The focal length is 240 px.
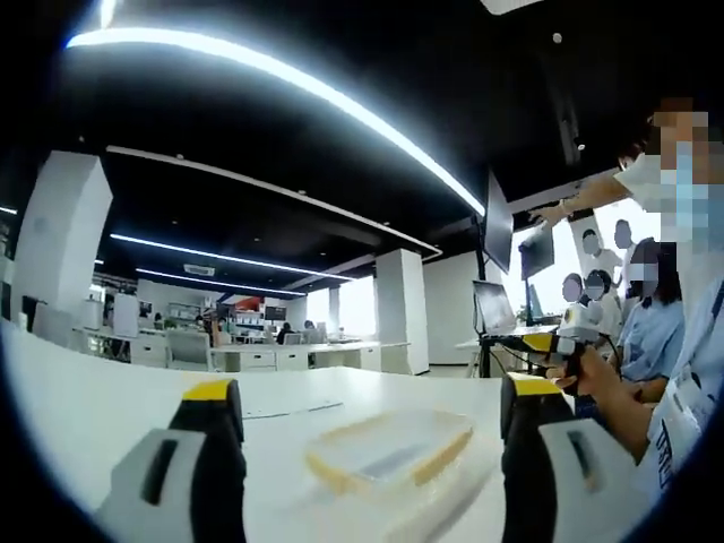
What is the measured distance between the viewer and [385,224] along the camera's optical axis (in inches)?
155.64

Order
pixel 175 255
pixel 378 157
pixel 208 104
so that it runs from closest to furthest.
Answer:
pixel 208 104
pixel 378 157
pixel 175 255

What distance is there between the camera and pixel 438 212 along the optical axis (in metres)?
3.95

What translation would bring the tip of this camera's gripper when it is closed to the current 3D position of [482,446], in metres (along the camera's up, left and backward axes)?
(-0.231, -0.185, -0.147)

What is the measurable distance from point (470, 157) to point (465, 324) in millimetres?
3482

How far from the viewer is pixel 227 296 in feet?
22.62

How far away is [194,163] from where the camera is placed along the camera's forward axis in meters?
2.04

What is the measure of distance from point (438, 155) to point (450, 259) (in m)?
3.13

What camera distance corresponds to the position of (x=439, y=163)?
2.38 m

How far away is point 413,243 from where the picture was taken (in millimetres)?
5046

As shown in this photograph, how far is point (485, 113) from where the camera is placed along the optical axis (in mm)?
1979

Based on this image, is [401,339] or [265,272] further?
[265,272]

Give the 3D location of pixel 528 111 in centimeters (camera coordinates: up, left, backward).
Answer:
(181.9, -183.2, -179.0)

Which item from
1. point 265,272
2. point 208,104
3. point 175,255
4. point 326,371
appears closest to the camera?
point 326,371

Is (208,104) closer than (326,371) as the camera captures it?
No

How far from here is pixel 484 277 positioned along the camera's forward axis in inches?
41.84

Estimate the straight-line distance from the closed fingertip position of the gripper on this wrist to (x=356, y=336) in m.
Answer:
6.22

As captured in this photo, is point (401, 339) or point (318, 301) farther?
point (318, 301)

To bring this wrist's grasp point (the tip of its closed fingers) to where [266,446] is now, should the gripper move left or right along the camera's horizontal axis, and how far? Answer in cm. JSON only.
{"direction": "left", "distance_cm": 17.4}

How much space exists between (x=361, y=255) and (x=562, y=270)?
4508 millimetres

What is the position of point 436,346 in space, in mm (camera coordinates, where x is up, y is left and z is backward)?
(-1766, -1568, -5188)

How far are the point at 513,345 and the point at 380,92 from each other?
2.37 meters

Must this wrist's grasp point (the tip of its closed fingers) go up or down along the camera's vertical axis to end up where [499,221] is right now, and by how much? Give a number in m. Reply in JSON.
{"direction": "up", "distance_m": 0.273}

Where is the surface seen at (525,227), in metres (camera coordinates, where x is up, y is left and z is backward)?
(0.874, -3.212, -4.060)

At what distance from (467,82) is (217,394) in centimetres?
263.7

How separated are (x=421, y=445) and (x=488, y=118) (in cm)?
294.1

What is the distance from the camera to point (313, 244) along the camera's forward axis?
195.38 inches
